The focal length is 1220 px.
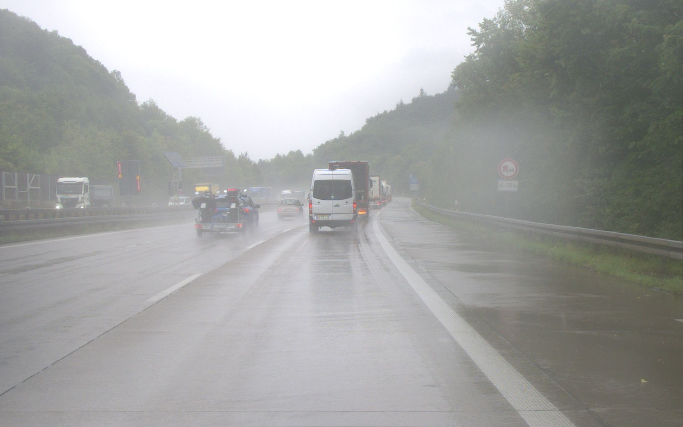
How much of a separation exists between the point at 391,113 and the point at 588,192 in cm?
879

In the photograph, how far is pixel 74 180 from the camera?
45270 millimetres

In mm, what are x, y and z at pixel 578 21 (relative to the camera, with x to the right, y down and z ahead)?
(7810, -6087, 39772)

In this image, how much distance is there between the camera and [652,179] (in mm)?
37409

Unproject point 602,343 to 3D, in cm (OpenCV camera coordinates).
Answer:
(945, 478, 4382)

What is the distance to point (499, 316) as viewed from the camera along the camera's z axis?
44272 mm

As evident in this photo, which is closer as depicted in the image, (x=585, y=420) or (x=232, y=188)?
(x=585, y=420)

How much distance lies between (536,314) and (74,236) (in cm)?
1724

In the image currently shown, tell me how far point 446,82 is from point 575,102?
277 inches

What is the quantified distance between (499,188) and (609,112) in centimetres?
471

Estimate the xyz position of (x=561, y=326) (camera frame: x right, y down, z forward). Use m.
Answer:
(7.98, 4.19, 43.82)

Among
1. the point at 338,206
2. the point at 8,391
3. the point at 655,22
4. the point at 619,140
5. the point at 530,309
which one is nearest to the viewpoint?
the point at 8,391

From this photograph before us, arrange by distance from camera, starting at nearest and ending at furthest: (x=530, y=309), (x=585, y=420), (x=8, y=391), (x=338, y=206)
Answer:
(x=585, y=420), (x=8, y=391), (x=530, y=309), (x=338, y=206)

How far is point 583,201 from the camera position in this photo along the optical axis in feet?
159

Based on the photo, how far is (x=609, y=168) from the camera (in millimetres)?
43740

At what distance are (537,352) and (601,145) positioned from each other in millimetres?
7760

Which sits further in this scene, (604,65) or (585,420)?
(604,65)

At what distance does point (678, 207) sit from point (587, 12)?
653cm

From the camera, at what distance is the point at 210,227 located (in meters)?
43.2

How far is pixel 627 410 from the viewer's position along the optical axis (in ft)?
28.4

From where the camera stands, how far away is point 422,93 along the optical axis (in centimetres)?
4441

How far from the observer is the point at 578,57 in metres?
41.1
